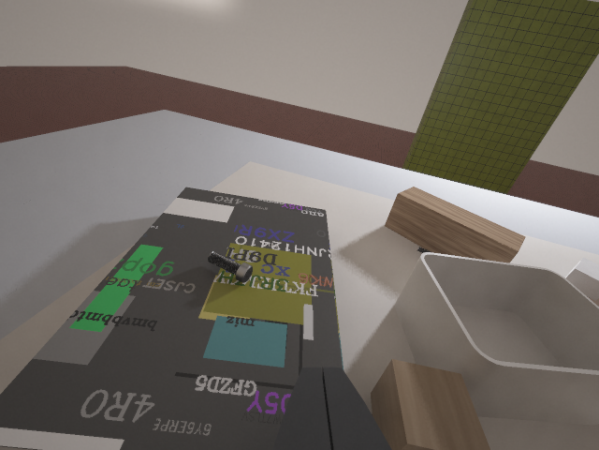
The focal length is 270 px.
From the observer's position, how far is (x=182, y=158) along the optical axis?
400 millimetres

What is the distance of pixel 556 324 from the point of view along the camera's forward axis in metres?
0.206

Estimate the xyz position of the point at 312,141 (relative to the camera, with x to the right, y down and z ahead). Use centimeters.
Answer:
(13.3, -88.3, 284.2)

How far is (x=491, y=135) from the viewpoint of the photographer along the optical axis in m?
1.806

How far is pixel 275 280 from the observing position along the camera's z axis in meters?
0.187

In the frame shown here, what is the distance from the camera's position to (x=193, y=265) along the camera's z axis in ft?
0.609

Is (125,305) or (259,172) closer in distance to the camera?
(125,305)

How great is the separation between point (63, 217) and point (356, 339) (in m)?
0.278

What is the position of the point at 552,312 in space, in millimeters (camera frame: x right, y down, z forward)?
(197, 68, 210)

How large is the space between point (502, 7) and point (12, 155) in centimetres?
218.9

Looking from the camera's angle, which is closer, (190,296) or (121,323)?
(121,323)

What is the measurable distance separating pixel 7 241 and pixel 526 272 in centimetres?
41.0

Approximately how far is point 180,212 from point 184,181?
4.87 inches

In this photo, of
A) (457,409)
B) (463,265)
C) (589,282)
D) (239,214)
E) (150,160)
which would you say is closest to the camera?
(457,409)

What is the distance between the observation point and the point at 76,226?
0.240 m

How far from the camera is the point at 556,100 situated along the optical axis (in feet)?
5.364

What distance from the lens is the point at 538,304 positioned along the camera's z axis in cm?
22.1
